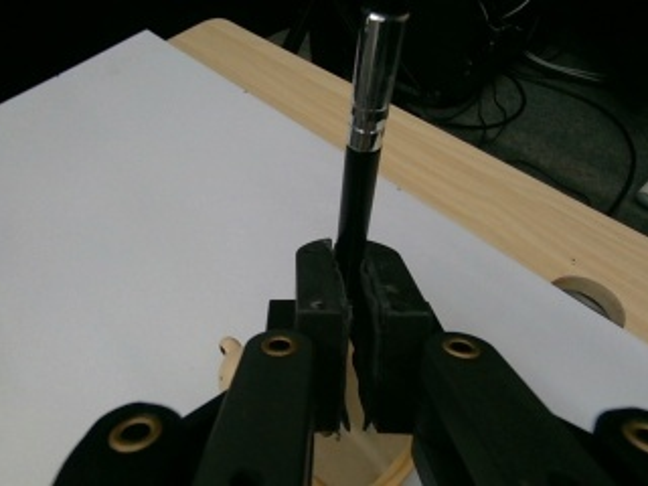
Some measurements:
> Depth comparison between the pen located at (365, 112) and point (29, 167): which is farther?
Point (29, 167).
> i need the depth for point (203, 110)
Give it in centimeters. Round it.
Around 42 cm.
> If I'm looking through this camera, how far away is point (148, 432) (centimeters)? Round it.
Around 6 cm.
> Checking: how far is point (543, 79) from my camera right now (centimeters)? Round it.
Around 147 cm.
